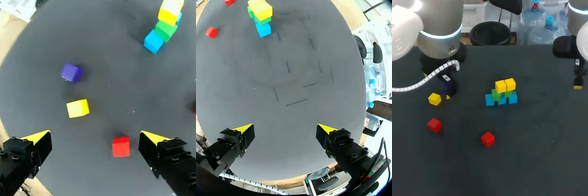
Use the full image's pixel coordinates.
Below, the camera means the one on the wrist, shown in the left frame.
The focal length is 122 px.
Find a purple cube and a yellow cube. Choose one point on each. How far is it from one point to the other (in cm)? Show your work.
Purple cube: pixel (70, 71), depth ~ 23.7 cm
Yellow cube: pixel (78, 108), depth ~ 22.9 cm
Difference across the image ~ 7.2 cm
Depth difference = 23.7 - 22.9 = 0.8 cm
Total distance = sqrt(difference across the image**2 + depth difference**2) = sqrt(7.2**2 + 0.8**2) = 7.2 cm
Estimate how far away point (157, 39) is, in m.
0.19
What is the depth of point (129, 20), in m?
0.23
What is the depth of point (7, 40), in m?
1.53
